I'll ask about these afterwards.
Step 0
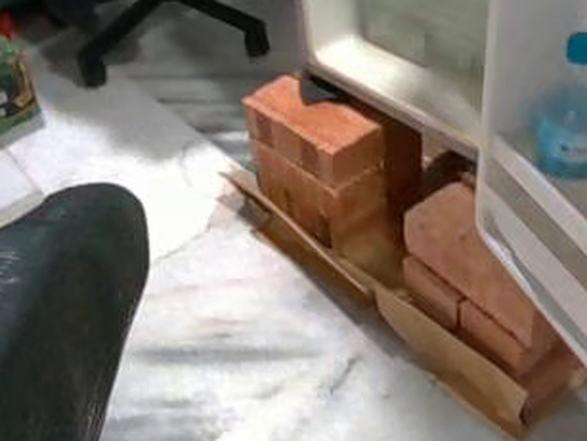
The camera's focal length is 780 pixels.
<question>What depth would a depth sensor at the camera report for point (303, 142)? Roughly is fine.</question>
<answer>about 103 cm</answer>
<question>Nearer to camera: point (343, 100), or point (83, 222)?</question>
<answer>point (83, 222)</answer>
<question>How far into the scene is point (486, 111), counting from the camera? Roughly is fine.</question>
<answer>about 65 cm</answer>
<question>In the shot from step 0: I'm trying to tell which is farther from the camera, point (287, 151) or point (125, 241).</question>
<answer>point (287, 151)</answer>
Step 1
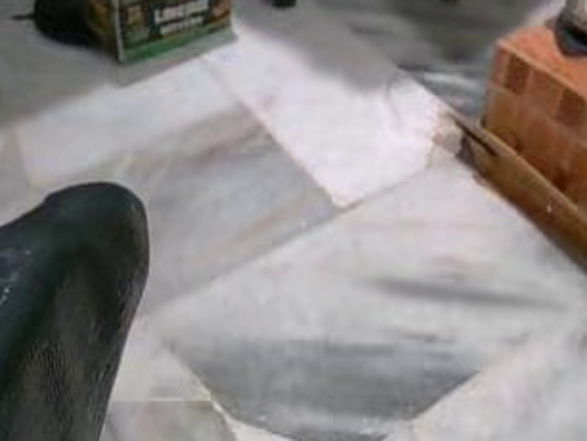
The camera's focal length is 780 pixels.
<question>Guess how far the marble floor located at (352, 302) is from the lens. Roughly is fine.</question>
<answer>about 99 cm</answer>
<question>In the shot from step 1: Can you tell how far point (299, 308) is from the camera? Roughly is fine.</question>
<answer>about 99 cm</answer>
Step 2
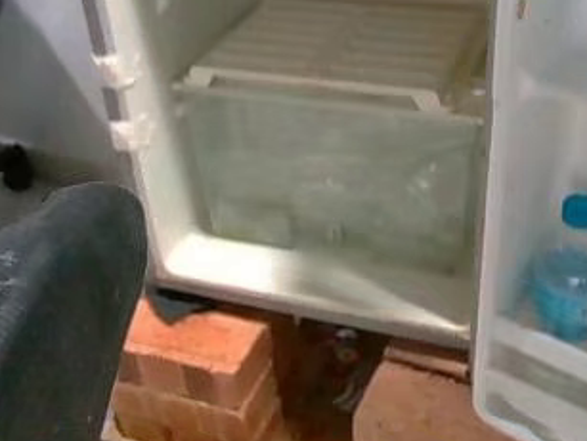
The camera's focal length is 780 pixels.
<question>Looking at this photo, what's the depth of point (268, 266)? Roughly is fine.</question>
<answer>about 95 cm</answer>
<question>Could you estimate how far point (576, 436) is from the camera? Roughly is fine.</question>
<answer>about 61 cm</answer>
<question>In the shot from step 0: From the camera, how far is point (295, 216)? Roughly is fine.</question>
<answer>about 115 cm</answer>
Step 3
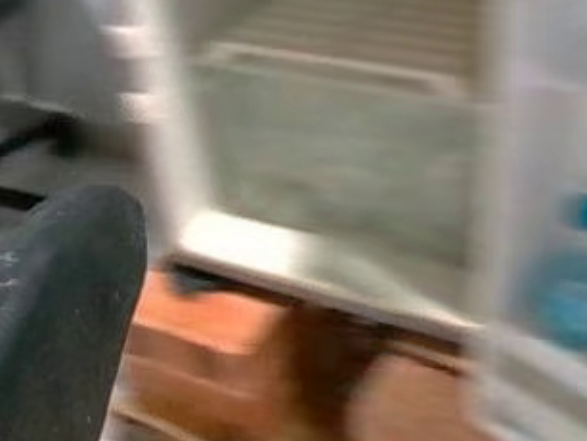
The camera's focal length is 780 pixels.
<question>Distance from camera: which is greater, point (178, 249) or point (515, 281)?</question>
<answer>point (178, 249)</answer>
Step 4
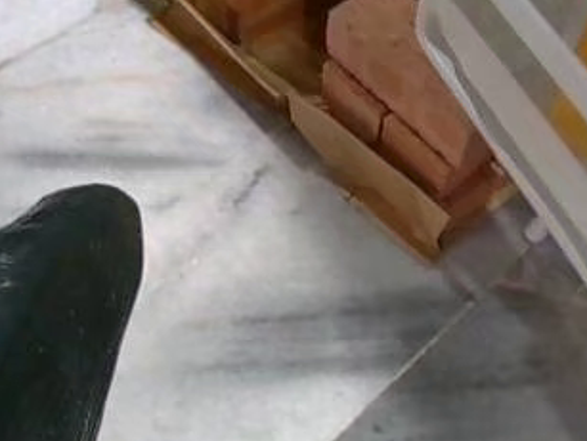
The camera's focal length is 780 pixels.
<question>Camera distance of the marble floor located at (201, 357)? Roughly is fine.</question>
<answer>about 79 cm</answer>
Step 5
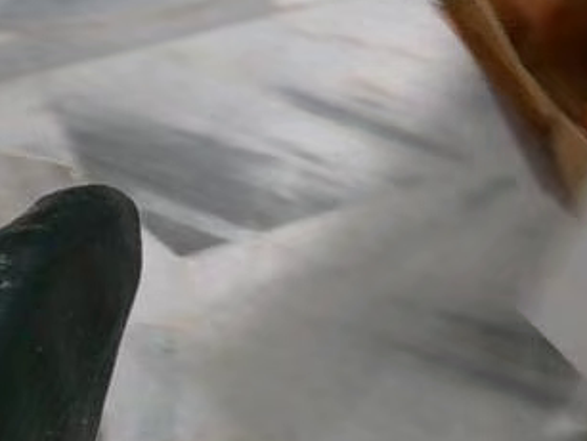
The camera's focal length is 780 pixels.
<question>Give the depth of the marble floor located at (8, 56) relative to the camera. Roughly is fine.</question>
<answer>about 96 cm</answer>
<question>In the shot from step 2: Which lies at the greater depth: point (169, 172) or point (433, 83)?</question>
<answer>point (169, 172)</answer>
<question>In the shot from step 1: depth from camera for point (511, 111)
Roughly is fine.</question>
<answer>about 108 cm</answer>
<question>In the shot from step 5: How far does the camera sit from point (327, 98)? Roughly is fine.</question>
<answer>about 93 cm</answer>
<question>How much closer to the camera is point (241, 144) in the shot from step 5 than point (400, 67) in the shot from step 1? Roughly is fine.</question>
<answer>42 cm</answer>
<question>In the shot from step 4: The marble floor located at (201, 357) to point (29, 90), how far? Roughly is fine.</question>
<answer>about 41 cm</answer>
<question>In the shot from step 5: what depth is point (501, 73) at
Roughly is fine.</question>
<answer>about 94 cm</answer>
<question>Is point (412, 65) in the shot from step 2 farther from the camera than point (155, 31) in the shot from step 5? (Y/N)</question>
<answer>N</answer>
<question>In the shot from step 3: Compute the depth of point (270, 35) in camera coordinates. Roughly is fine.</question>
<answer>about 85 cm</answer>
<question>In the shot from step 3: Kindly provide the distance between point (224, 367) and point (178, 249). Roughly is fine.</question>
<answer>about 15 cm</answer>
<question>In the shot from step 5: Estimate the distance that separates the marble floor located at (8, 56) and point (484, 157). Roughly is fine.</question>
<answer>about 59 cm</answer>
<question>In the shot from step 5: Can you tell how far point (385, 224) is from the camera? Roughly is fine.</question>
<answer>about 86 cm</answer>
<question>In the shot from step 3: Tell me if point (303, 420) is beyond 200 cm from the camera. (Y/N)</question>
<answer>N</answer>
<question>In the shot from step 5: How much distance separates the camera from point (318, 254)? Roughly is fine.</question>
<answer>about 84 cm</answer>
